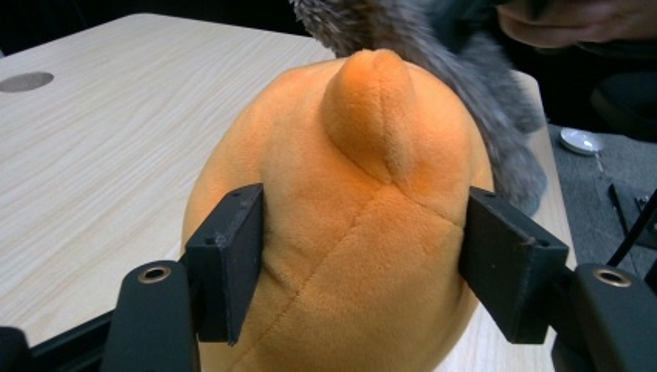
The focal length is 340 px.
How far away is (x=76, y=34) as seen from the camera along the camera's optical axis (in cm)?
45.8

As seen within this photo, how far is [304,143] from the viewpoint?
0.275 feet

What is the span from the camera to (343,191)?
81 millimetres

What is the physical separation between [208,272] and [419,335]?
0.054 meters

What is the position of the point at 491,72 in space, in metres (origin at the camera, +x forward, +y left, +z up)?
(0.133, -0.065, 0.046)

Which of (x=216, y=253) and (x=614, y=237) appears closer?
(x=216, y=253)

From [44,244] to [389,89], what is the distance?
229 mm

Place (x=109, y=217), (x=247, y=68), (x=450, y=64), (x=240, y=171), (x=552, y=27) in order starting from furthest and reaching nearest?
(x=247, y=68), (x=109, y=217), (x=552, y=27), (x=450, y=64), (x=240, y=171)

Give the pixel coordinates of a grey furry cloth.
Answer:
(481,117)

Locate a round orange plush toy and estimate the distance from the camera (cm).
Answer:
[349, 155], 8.0 cm

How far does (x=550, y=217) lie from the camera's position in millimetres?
230

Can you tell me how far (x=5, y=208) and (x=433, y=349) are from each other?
27.6cm

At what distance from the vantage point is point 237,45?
438 mm

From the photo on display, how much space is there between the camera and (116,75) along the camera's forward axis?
0.369 m

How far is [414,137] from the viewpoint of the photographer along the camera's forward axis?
0.078 m

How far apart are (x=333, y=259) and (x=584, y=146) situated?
166.4 centimetres

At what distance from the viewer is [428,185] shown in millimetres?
79

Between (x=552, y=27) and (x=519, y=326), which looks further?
(x=552, y=27)

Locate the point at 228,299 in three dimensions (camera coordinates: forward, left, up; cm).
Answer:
(6.8, 2.0, -2.3)
